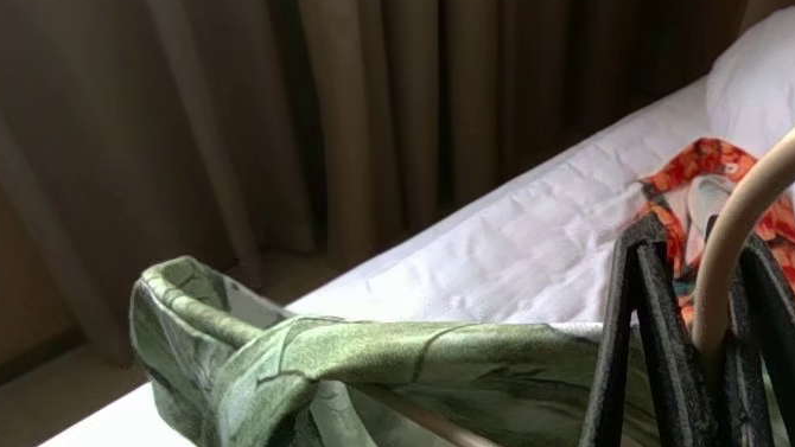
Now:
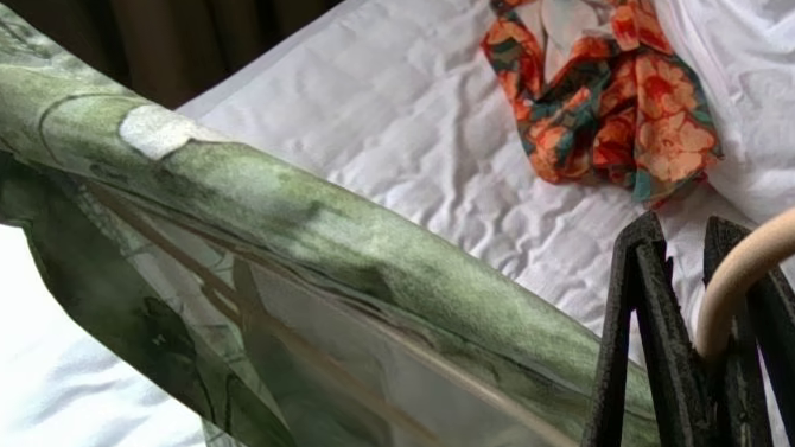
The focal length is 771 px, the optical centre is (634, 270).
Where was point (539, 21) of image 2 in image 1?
[684, 208]
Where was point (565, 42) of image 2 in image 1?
[706, 227]
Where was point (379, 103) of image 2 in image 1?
[535, 270]
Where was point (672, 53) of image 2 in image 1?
out of view
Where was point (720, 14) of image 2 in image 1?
out of view
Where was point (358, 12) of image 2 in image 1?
[528, 190]
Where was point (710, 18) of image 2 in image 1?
out of view
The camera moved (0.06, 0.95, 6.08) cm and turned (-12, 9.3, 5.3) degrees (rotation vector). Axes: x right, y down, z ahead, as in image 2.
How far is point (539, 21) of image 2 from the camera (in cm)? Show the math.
Same point in image 1: (684, 208)
Lens distortion: small
With the camera's turn undone = (684, 208) rotated by (12, -9.3, -5.3) degrees = (544, 41)
Shift in y = 41 − 21 = 20 px
Pixels from centre = 41 − 270 = -229 px
Depth = (focal length × move down − pixels from centre × move ahead) / shift = (771 × 0.95 − (-229) × 6.08) / 20 = (732.45 − (-1392.32)) / 20 = 2124.77 / 20 = 106.2 cm
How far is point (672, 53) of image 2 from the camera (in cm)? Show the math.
Same point in image 1: out of view, so can't triangulate
Depth ≈ 100.6 cm
